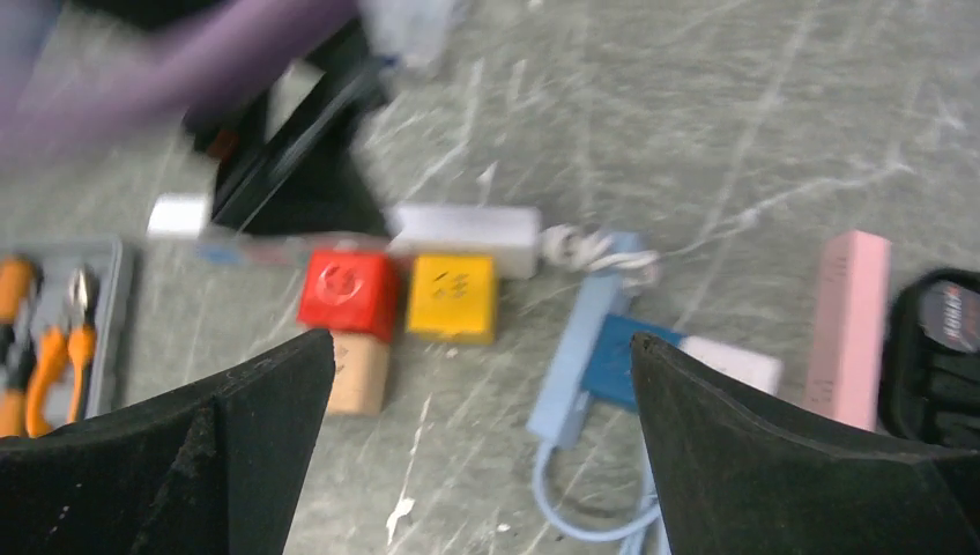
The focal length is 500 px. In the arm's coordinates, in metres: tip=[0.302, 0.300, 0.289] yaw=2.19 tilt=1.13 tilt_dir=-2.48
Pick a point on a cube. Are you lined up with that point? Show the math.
Cube: at (454, 278)
Going straight down, the gripper lands at: (530, 382)
Error right in the picture ≈ -0.051 m
Error up in the picture ≈ 0.073 m
Picture right, in the arm's axes = (cos(yaw), sin(yaw)) = (cos(2.19), sin(2.19)) = (-0.580, 0.814)
Picture up, in the arm's axes = (-sin(yaw), cos(yaw)) = (-0.814, -0.580)
Move = error right · picture right + error up · picture up = -0.051 · (-0.580, 0.814) + 0.073 · (-0.814, -0.580) = (-0.030, -0.084) m
Target = tip + move = (0.302, 0.300) + (-0.030, -0.084) = (0.272, 0.216) m
Distance to move = √((-0.030)² + (-0.084)²) = 0.089 m
Lined up (within 0.02 m)? 0.089 ≥ 0.02, so no
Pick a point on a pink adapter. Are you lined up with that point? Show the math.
Pink adapter: at (852, 288)
Going straight down, the gripper lands at: (530, 382)
Error right in the picture ≈ 0.246 m
Error up in the picture ≈ 0.064 m
Picture right, in the arm's axes = (cos(yaw), sin(yaw)) = (cos(2.19), sin(2.19)) = (-0.580, 0.814)
Picture up, in the arm's axes = (-sin(yaw), cos(yaw)) = (-0.814, -0.580)
Move = error right · picture right + error up · picture up = 0.246 · (-0.580, 0.814) + 0.064 · (-0.814, -0.580) = (-0.195, 0.163) m
Target = tip + move = (0.302, 0.300) + (-0.195, 0.163) = (0.107, 0.463) m
Distance to move = √((-0.195)² + 0.163²) = 0.254 m
Lined up (within 0.02 m)? 0.254 ≥ 0.02, so no
